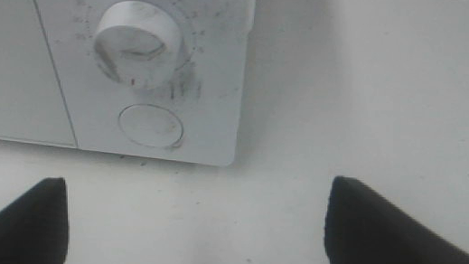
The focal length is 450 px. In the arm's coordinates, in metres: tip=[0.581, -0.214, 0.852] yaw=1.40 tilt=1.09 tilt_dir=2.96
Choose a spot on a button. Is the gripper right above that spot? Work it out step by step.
Button: at (151, 124)
Going straight down, the gripper lands: below the image
Gap right in the image ≈ -0.021 m
Gap up in the image ≈ 0.093 m
Image right, in the arm's axes = (cos(yaw), sin(yaw)) = (cos(1.40), sin(1.40)) = (0.170, 0.985)
Image up, in the arm's axes = (-sin(yaw), cos(yaw)) = (-0.985, 0.170)
Move = gap right × image right + gap up × image up = -0.021 × (0.170, 0.985) + 0.093 × (-0.985, 0.170) = (-0.095, -0.005) m
Goal = tip + move = (0.581, -0.214) + (-0.095, -0.005) = (0.486, -0.219) m
Distance to move = √((-0.095)² + (-0.005)²) = 0.095 m
Lined up (within 0.02 m)? 0.095 ≥ 0.02, so no
